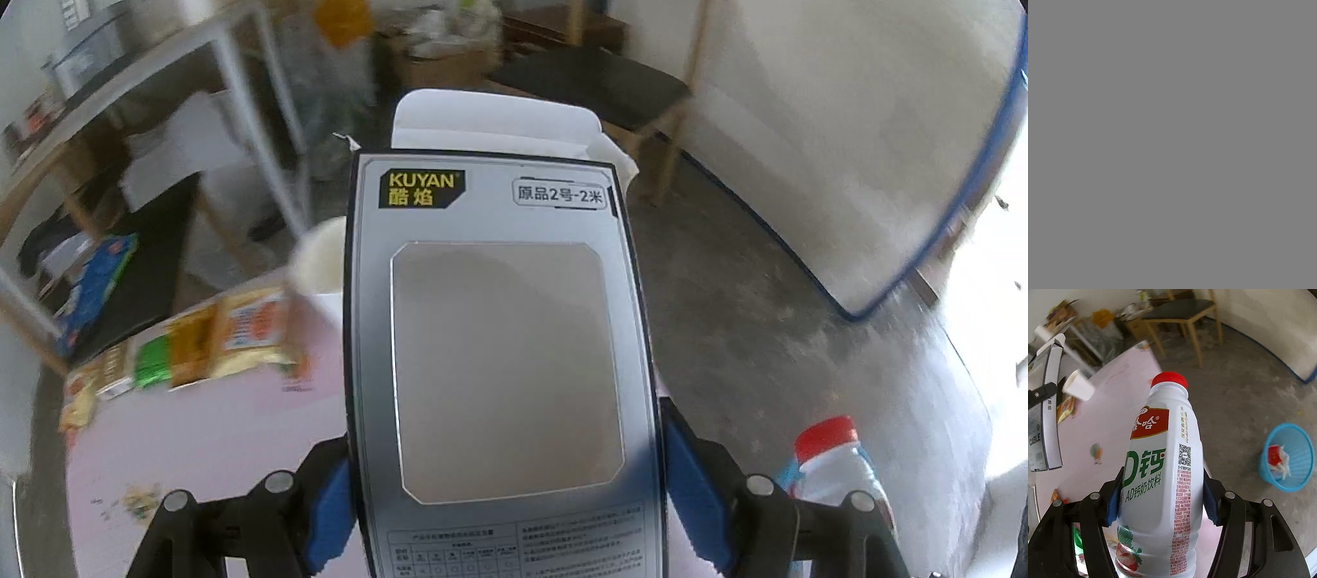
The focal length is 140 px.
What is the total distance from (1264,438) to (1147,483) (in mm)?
663

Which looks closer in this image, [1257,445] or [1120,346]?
[1257,445]

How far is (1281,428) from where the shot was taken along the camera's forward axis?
402mm

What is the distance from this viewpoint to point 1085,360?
1165mm

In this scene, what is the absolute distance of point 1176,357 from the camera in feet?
2.986

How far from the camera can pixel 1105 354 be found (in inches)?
45.53

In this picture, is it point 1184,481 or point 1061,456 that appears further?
point 1061,456

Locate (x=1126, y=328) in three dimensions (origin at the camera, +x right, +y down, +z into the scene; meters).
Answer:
(-0.515, -1.242, 1.185)

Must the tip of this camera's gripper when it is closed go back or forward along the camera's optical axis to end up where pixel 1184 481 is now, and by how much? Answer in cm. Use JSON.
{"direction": "back", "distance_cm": 4.7}

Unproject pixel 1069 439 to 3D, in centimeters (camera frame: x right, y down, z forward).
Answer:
(-26.7, 1.5, 28.2)

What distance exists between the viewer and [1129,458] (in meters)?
0.093

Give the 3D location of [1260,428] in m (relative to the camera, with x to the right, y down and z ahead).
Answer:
(0.435, -0.027, 0.577)

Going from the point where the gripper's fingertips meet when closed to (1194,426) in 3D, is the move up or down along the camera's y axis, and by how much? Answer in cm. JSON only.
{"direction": "up", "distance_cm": 4.4}

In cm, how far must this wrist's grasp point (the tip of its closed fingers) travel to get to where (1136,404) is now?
15.3

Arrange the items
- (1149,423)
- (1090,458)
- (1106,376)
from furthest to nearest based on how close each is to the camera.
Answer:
(1106,376), (1090,458), (1149,423)

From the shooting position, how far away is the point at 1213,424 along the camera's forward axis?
0.661 m

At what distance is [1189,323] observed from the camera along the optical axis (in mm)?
480

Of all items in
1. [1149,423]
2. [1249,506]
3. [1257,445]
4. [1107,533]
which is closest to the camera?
[1249,506]

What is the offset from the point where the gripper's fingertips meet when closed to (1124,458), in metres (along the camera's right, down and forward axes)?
(-0.069, 0.002, 0.077)

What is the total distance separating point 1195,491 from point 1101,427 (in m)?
0.233

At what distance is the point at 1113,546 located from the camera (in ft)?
0.508

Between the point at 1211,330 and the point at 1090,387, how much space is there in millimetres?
1153

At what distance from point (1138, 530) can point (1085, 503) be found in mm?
35

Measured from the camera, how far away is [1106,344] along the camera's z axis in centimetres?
112.2

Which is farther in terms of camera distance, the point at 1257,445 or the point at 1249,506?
the point at 1257,445

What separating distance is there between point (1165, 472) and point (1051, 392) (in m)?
0.134

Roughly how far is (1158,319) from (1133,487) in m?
0.829
